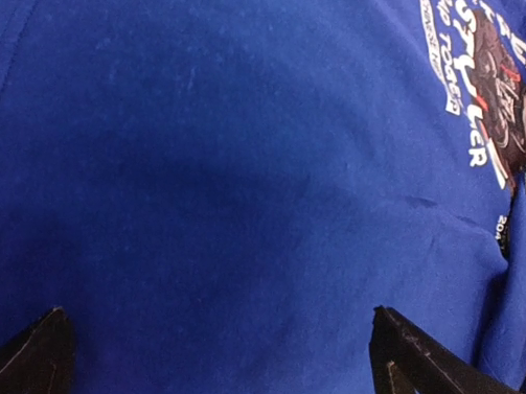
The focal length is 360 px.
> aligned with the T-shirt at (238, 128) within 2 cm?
nope
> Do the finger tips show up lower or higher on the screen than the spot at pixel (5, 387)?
higher
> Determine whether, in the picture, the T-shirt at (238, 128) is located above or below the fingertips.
above
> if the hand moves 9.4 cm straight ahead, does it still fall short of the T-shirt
nope
